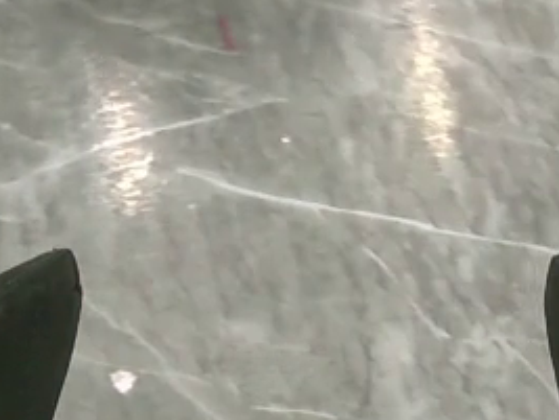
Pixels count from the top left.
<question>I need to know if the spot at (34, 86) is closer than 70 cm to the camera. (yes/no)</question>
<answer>yes</answer>
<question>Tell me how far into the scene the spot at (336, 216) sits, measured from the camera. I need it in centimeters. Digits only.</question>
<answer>31.1</answer>
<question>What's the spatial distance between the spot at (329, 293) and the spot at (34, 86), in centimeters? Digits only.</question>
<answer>14.1</answer>
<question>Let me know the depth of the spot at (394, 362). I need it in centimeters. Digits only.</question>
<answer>30.4</answer>
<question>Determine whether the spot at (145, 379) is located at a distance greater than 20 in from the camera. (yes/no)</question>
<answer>no</answer>
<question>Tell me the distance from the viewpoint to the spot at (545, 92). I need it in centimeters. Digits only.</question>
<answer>30.9</answer>
